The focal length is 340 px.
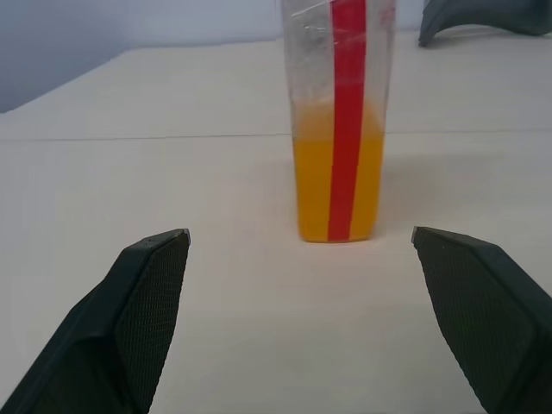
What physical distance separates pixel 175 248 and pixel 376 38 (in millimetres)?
109

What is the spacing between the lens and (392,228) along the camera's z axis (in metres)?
0.19

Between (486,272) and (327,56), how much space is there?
0.333 feet

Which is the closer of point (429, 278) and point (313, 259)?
point (429, 278)

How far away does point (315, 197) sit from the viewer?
0.17m

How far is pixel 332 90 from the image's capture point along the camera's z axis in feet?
0.46

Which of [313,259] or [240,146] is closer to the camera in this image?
[313,259]

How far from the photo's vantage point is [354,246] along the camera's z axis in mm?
180

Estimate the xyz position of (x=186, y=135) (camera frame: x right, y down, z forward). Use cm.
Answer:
(-8.2, -6.8, 31.5)

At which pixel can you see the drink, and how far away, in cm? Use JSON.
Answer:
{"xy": [337, 183], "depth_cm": 16.4}

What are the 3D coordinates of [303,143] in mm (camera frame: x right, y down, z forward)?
(12, -30, 155)

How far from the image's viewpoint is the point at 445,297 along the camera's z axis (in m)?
0.08

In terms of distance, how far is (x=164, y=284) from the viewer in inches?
3.16

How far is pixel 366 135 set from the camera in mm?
152

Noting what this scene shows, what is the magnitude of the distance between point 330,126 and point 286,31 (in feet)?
0.14

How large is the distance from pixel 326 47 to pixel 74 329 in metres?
0.12

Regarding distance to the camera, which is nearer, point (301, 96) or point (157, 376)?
point (157, 376)

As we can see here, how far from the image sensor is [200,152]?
0.932 ft
